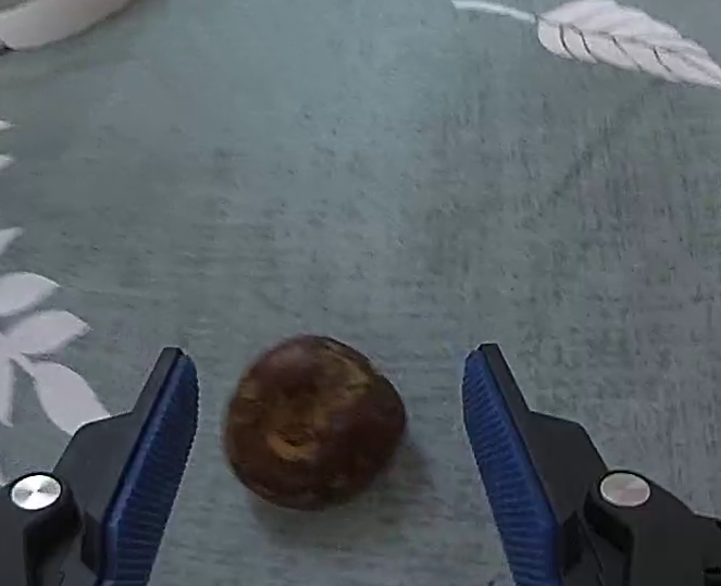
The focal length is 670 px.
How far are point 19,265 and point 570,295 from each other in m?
0.187

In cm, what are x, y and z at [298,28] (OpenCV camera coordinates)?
(-2.6, -11.0, 26.4)

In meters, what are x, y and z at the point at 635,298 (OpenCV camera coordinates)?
(0.073, 0.003, 0.168)

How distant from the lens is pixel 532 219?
189 mm

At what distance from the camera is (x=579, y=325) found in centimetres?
16.9

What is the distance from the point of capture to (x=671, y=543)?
0.071 metres

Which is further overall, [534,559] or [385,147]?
[385,147]

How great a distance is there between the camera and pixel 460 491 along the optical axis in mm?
154

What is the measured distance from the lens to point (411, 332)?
0.180 meters

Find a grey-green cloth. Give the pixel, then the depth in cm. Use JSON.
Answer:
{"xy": [447, 146], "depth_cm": 21.0}

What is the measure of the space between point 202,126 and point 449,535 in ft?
0.561

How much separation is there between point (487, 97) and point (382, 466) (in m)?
0.131

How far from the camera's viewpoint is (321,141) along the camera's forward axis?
0.223 m

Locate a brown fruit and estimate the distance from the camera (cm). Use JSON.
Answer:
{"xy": [313, 428], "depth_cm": 14.8}

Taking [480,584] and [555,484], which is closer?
[555,484]

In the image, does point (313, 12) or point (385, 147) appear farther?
point (313, 12)

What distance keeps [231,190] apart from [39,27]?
0.619 feet

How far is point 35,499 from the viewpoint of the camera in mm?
77

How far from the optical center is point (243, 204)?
21.5 cm
